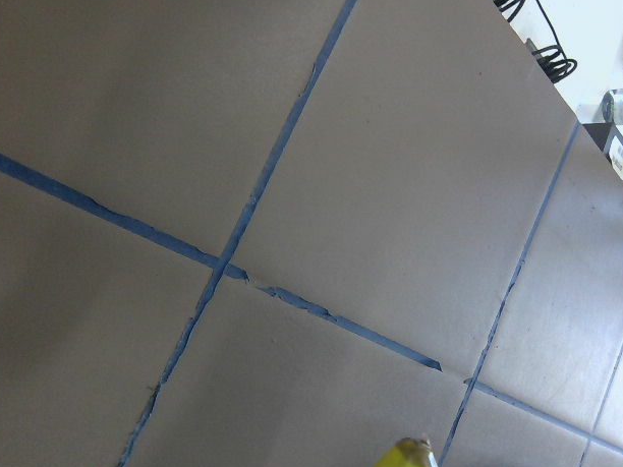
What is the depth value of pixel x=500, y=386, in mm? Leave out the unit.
647
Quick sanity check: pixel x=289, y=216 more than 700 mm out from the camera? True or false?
False.
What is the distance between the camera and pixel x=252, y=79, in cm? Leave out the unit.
38.6
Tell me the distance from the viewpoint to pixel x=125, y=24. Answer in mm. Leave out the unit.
328
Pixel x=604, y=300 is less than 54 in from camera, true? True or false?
True.
